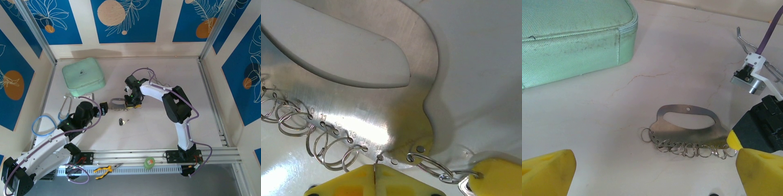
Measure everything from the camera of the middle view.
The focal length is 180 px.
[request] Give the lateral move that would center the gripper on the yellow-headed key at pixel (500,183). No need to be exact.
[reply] Right 5 centimetres
